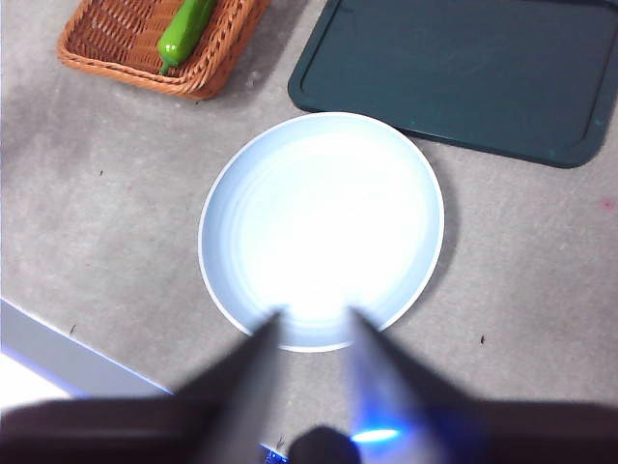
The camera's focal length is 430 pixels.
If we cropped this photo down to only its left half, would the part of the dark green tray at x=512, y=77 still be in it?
no
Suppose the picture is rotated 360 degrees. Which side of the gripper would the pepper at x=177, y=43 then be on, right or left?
left
